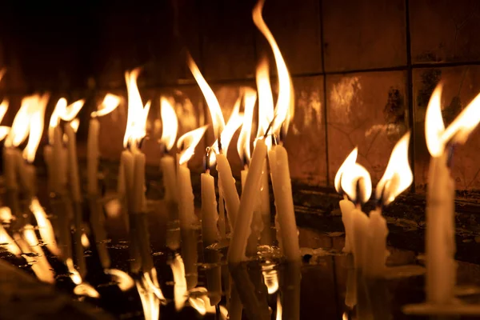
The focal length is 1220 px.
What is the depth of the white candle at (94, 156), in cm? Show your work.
Edge pixels: (93, 117), (92, 196)
True size ≈ 8.1 cm
Apparent size = √((93 - 92)² + (196 - 117)²) = 79 px
Distance from the camera = focal length × true size / apparent size = 1220 × 8.1 / 79 = 125.1 cm
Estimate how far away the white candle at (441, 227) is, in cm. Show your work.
Edge pixels: (442, 152), (441, 303)
True size ≈ 9.0 cm
Apparent size = √((442 - 441)² + (303 - 152)²) = 151 px
Distance from the camera = focal length × true size / apparent size = 1220 × 9.0 / 151 = 72.7 cm
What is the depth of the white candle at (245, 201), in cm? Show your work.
Edge pixels: (262, 138), (234, 263)
True size ≈ 9.0 cm
Apparent size = √((262 - 234)² + (263 - 138)²) = 128 px
Distance from the camera = focal length × true size / apparent size = 1220 × 9.0 / 128 = 85.8 cm
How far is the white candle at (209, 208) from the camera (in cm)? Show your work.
Edge pixels: (208, 172), (210, 244)
True size ≈ 5.6 cm
Apparent size = √((210 - 208)² + (244 - 172)²) = 72 px
Distance from the camera = focal length × true size / apparent size = 1220 × 5.6 / 72 = 94.9 cm
